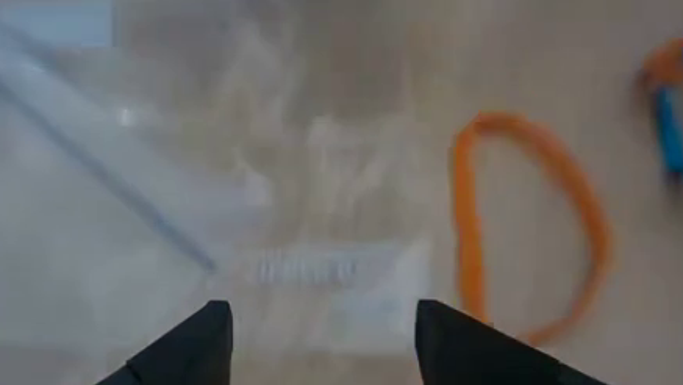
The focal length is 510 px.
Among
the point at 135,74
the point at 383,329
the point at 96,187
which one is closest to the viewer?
the point at 383,329

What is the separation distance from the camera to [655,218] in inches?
6.07

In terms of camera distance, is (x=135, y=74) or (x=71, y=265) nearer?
(x=71, y=265)

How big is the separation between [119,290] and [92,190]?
0.037m

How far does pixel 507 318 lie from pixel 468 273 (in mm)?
16

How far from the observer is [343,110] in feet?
0.571

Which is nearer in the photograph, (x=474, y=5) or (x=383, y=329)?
(x=383, y=329)

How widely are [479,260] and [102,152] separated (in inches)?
4.91

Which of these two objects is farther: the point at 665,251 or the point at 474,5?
the point at 474,5

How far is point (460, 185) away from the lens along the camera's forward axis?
0.159 meters

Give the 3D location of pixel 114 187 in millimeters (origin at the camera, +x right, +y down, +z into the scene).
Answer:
(-73, -2, 157)

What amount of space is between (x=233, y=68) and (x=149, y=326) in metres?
0.097

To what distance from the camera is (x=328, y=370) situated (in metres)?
0.130

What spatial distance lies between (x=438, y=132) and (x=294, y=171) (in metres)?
0.048

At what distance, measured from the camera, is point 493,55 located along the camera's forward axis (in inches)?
7.34

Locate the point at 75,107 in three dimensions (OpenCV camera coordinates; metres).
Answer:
(-0.095, -0.031, 0.174)

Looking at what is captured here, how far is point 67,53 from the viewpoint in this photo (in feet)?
0.617

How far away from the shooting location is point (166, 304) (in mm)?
138

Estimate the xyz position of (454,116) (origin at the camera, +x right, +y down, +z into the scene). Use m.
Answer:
(0.036, -0.024, 0.173)

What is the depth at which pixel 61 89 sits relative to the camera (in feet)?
0.585

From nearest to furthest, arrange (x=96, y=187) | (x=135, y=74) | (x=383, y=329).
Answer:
(x=383, y=329) < (x=96, y=187) < (x=135, y=74)

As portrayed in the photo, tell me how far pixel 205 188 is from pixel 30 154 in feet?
0.211

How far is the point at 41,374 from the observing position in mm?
126
